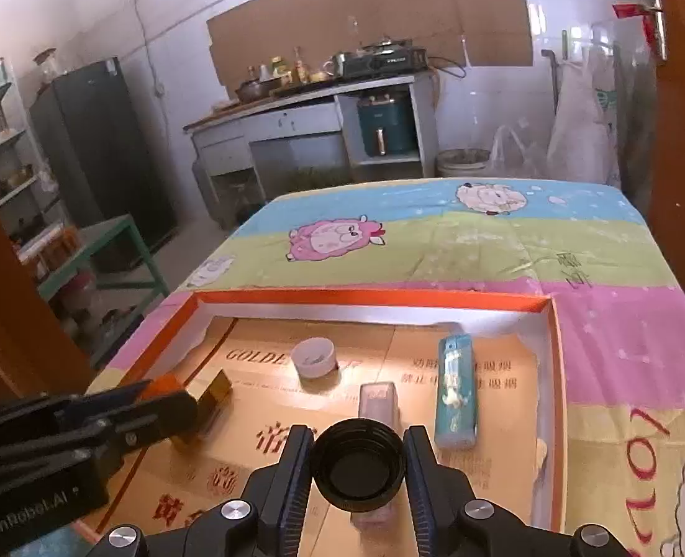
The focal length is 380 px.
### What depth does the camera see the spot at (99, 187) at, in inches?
About 83.6 in.

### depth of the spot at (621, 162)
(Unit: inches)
About 44.6 in.

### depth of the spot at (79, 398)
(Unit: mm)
About 146 mm.

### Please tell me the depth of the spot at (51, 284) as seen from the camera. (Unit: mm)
About 1118 mm.

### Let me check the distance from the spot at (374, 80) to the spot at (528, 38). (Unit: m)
About 0.864 m.

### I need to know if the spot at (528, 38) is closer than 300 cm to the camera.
Yes.

